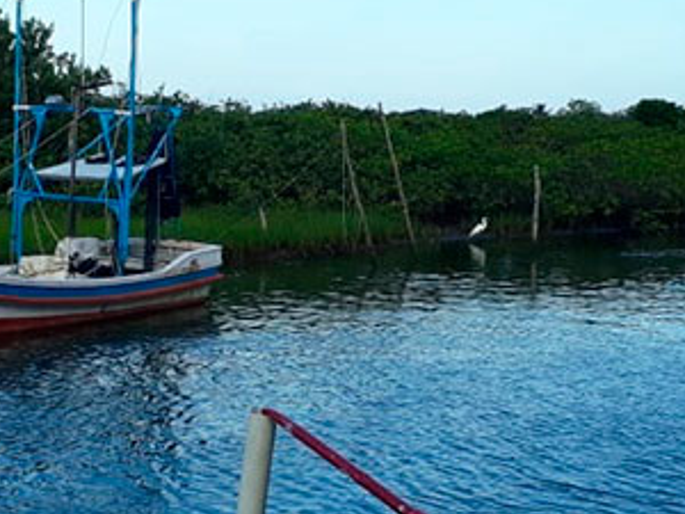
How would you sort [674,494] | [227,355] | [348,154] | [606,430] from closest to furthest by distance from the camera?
[674,494] < [606,430] < [227,355] < [348,154]

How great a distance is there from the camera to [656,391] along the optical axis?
83.4 feet

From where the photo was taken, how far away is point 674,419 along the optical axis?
22.9 metres

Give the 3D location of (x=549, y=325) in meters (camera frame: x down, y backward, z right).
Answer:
(1.78, -34.39, 5.29)

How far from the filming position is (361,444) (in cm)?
2059

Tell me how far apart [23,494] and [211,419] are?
220 inches

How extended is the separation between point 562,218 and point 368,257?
1731 cm

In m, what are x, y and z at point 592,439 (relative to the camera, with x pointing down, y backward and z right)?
(2.92, -21.26, 3.96)

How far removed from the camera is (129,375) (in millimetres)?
26019

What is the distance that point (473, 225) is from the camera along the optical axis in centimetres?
6196

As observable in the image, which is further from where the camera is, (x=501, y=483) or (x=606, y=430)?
(x=606, y=430)

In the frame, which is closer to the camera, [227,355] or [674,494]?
[674,494]

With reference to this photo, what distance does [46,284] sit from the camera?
2977 centimetres

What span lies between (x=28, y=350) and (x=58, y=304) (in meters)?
2.29

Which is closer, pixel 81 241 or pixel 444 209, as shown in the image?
pixel 81 241

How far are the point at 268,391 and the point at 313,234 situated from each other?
86.6 feet

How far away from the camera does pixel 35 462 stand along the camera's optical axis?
61.8 feet

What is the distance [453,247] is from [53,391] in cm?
3467

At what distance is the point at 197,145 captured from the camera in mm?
54944

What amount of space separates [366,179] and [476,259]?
8.93m

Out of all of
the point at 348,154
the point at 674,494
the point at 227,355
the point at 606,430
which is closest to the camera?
the point at 674,494

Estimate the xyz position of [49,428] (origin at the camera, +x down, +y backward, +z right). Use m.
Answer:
(2.83, -21.12, -4.84)

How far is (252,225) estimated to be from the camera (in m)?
49.2
